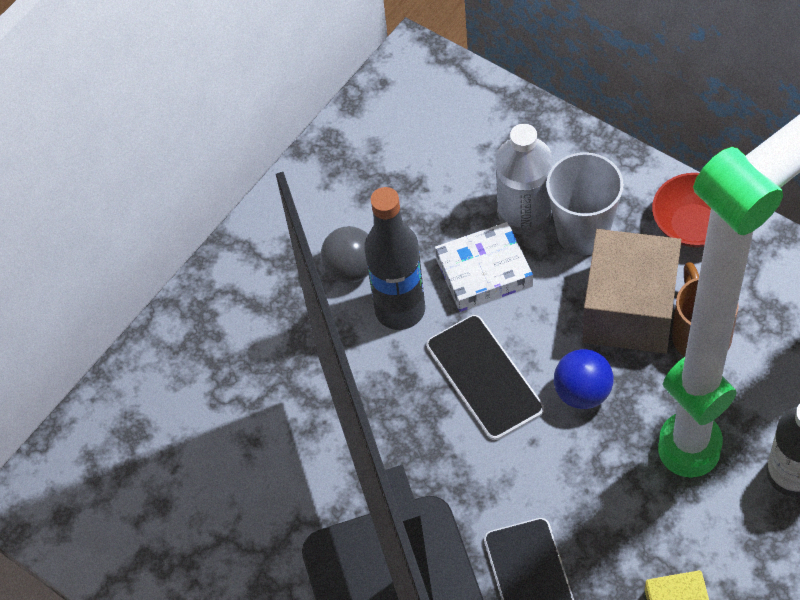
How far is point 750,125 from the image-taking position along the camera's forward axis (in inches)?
88.06

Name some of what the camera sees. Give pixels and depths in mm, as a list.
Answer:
- cup [583, 194]: 2072 mm
- ball [583, 379]: 1919 mm

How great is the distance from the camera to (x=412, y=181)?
214.3cm

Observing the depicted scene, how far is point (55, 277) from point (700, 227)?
29.71 inches

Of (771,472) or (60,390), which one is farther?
(60,390)

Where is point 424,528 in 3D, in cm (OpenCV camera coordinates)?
(2.7, 24.8, 190.0)

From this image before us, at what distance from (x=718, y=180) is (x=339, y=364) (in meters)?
0.363

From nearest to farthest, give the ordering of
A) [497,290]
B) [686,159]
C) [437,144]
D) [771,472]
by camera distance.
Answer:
[771,472]
[497,290]
[437,144]
[686,159]

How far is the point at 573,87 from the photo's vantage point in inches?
95.55

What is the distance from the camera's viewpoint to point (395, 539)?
1.484 metres

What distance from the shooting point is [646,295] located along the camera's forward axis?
194.5 centimetres

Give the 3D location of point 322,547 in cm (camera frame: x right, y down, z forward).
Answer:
(-8.4, 26.9, 189.7)

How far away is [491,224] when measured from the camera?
6.902 feet

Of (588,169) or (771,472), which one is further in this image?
(588,169)

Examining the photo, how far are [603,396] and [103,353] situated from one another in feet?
2.058

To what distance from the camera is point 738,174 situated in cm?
147.8

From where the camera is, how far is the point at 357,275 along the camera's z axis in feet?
6.684

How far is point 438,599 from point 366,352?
31.8cm
